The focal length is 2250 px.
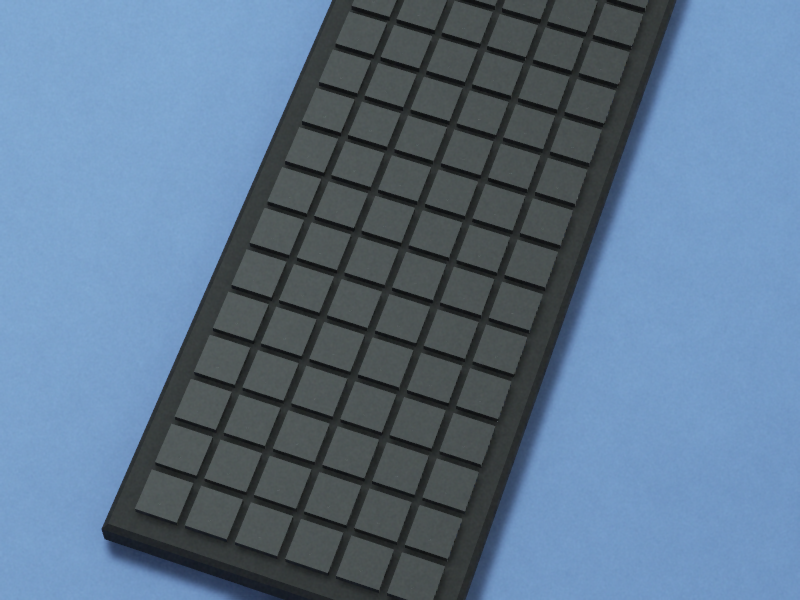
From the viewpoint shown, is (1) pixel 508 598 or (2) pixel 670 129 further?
(2) pixel 670 129

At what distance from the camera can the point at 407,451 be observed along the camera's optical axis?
811 mm

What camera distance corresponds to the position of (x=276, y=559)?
795 millimetres

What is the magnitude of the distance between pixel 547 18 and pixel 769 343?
0.160 meters

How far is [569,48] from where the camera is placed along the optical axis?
0.890m

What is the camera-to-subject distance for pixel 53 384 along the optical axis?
2.757 feet

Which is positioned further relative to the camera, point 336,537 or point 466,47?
point 466,47

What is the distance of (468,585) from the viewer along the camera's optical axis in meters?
0.794

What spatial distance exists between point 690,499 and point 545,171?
0.139m

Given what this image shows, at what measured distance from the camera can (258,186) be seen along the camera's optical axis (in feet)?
2.833

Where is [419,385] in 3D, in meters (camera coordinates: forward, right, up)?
(0.823, 0.007, -0.031)

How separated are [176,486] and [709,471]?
195 millimetres

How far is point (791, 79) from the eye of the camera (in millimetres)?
904

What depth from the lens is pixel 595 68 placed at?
0.886 metres

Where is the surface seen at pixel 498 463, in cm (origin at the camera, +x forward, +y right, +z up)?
(81.2, 3.6, -5.9)

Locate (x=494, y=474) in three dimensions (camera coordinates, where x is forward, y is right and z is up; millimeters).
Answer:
(810, 34, -63)

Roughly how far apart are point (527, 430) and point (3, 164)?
23.2 cm

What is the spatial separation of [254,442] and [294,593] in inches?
2.28

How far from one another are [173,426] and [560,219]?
16.7 centimetres

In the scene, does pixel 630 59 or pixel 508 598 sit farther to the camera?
pixel 630 59

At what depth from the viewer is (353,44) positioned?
890mm
